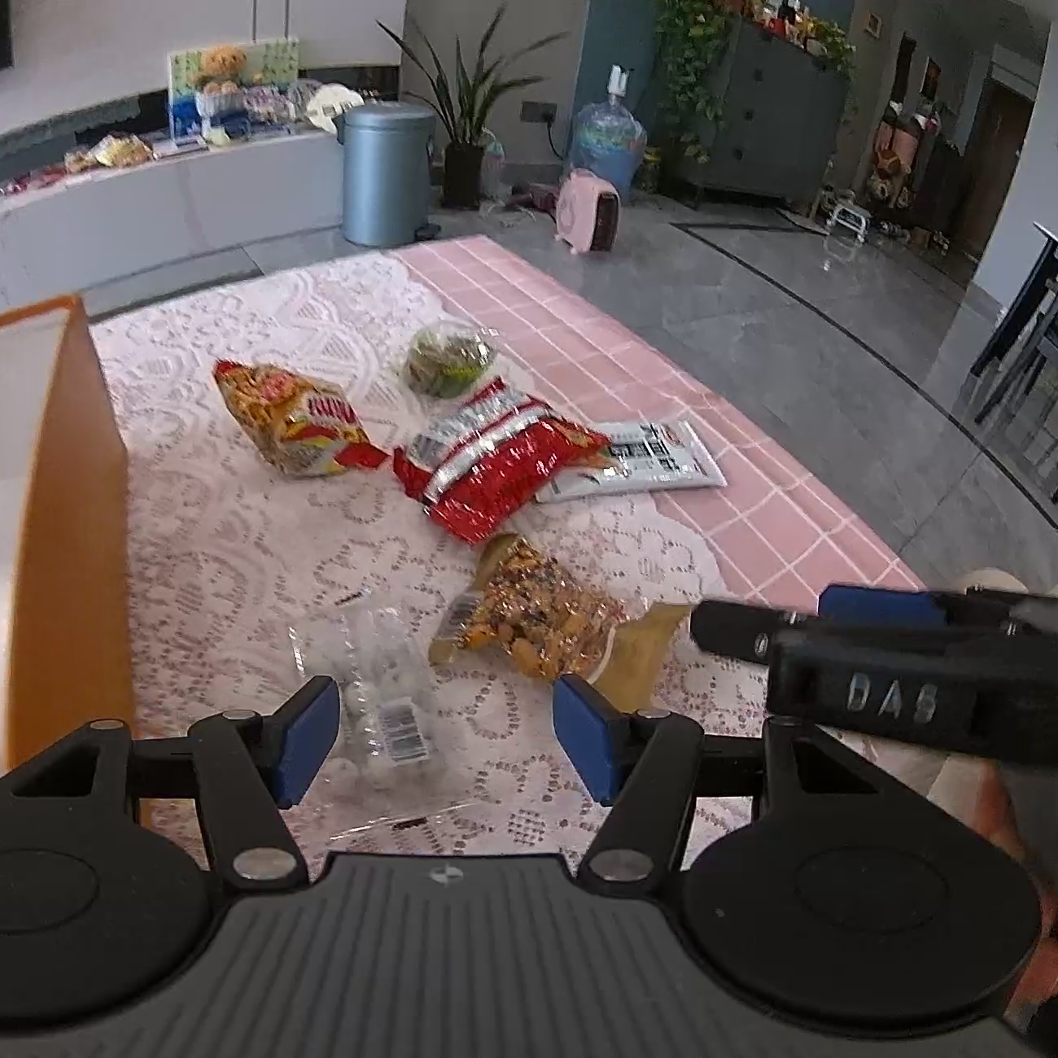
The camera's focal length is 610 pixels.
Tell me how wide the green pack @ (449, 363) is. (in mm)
53

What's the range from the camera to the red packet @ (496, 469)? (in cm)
32.0

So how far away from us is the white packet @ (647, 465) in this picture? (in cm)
36.0

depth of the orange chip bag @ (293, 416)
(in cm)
29.2

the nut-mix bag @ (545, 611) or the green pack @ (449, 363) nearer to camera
nut-mix bag

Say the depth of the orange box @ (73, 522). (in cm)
20.9

